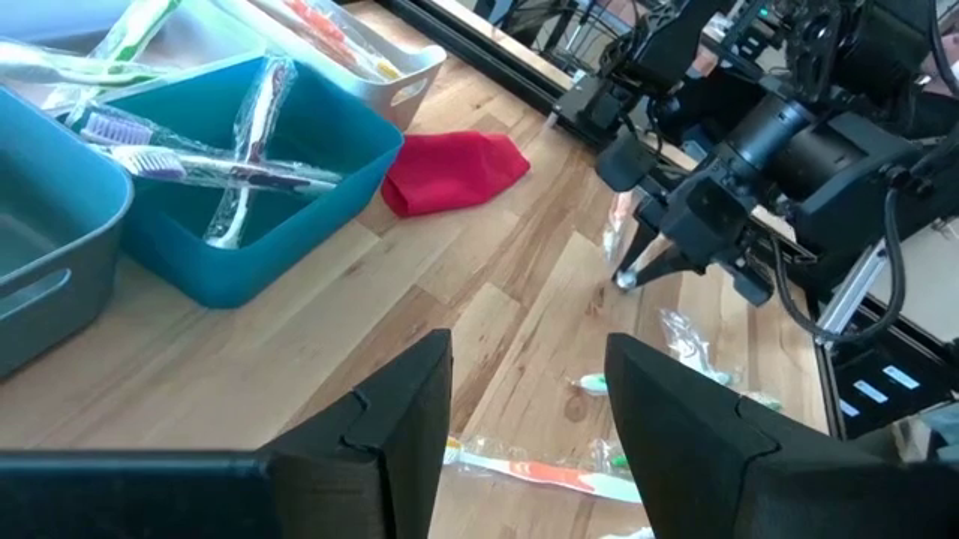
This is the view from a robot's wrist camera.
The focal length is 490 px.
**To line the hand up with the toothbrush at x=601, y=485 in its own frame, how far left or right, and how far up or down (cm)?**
right: 6.9cm and down: 18.9cm

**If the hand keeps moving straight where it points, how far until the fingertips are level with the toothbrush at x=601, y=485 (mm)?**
159mm

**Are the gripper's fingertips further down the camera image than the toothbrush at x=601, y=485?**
no

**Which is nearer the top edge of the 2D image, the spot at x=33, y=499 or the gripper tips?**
the gripper tips

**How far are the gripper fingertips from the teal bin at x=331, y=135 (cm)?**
34.2cm

